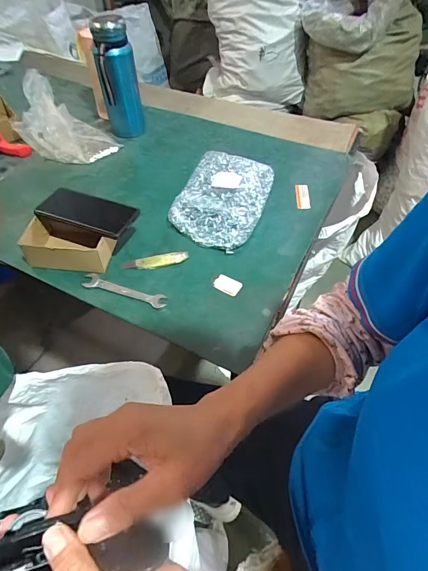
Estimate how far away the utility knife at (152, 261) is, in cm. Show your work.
Edge pixels: (123, 267), (188, 256)
Physical size across the line of sight ≈ 11.0 cm
Apparent size = √((188 - 123)² + (267 - 256)²) = 66 px
Focal length ≈ 370 px
Depth = focal length · physical size / apparent size = 370 · 11.0 / 66 = 61.7 cm
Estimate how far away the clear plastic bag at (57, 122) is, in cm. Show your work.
Edge pixels: (26, 70), (117, 152)
Physical size across the line of sight ≈ 25.2 cm
Apparent size = √((117 - 26)² + (152 - 70)²) = 122 px
Depth = focal length · physical size / apparent size = 370 · 25.2 / 122 = 76.4 cm
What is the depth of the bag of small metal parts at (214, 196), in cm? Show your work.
Edge pixels: (244, 157), (200, 246)
Physical size across the line of sight ≈ 19.1 cm
Apparent size = √((244 - 200)² + (246 - 157)²) = 99 px
Depth = focal length · physical size / apparent size = 370 · 19.1 / 99 = 71.4 cm
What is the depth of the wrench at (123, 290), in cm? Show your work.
Edge pixels: (87, 280), (166, 304)
Physical size across the line of sight ≈ 12.7 cm
Apparent size = √((166 - 87)² + (304 - 280)²) = 83 px
Depth = focal length · physical size / apparent size = 370 · 12.7 / 83 = 56.6 cm
